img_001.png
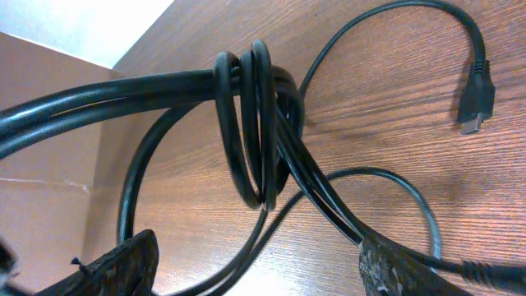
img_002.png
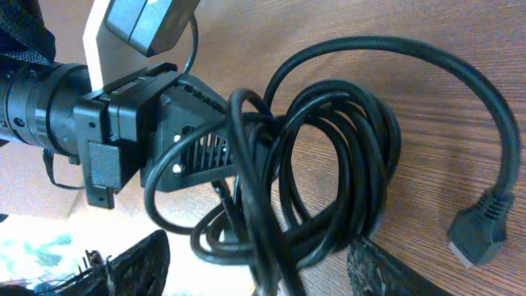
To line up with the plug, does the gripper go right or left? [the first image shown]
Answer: Right
